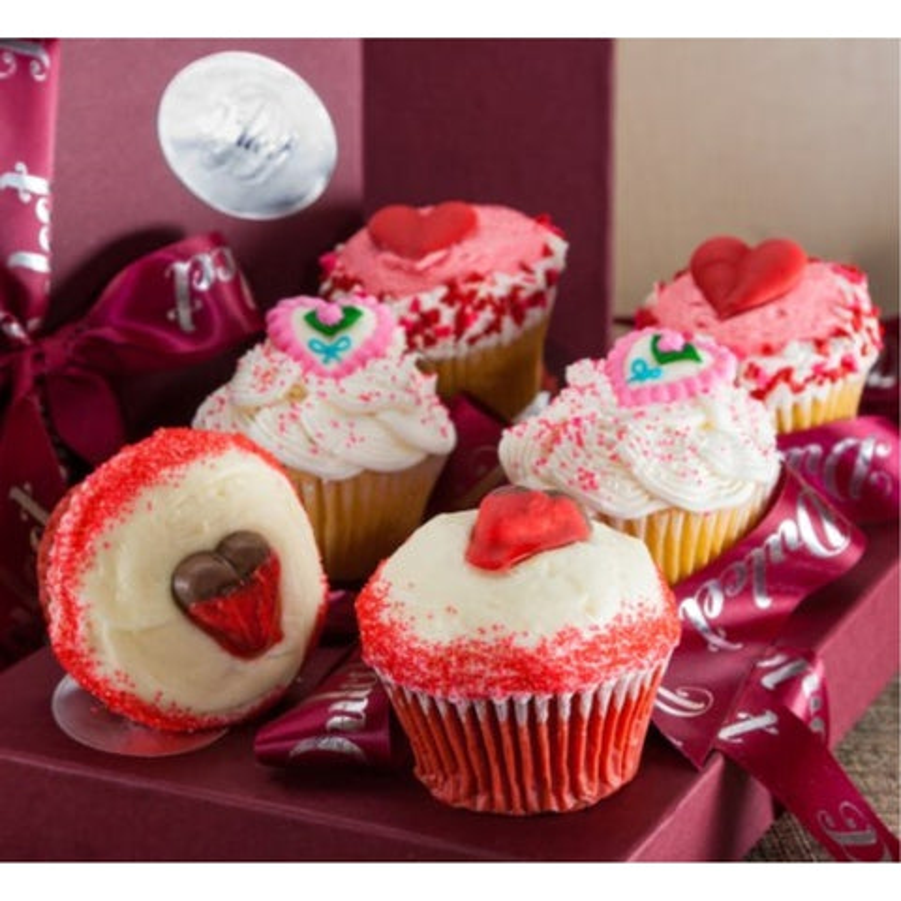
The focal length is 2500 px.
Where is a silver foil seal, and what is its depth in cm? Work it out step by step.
Position in the image: (246, 136)
Edge pixels: (169, 83), (325, 186)
Size in the image = sqrt((325 - 169)**2 + (186 - 83)**2) = 187 px
Physical size ~ 5.3 cm
Distance = focal length * physical size / size in the image = 2500 * 5.3 / 187 = 70.9 cm
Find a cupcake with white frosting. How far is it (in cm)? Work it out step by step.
Position in the image: (519, 652)
Edge pixels: (485, 498), (560, 809)
Size in the image = sqrt((560 - 485)**2 + (809 - 498)**2) = 320 px
Physical size ~ 7.1 cm
Distance = focal length * physical size / size in the image = 2500 * 7.1 / 320 = 55.5 cm
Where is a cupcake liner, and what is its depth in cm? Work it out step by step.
Position in the image: (530, 746)
Edge pixels: (413, 755), (646, 733)
Size in the image = sqrt((646 - 413)**2 + (755 - 733)**2) = 234 px
Physical size ~ 5.2 cm
Distance = focal length * physical size / size in the image = 2500 * 5.2 / 234 = 55.6 cm
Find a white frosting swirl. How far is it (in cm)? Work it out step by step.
Position in the image: (644, 449)
Edge pixels: (500, 445), (778, 455)
Size in the image = sqrt((778 - 500)**2 + (455 - 445)**2) = 278 px
Physical size ~ 6.9 cm
Distance = focal length * physical size / size in the image = 2500 * 6.9 / 278 = 62.1 cm
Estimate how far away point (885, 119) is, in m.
0.844
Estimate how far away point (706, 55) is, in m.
0.874
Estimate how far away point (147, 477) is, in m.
0.572
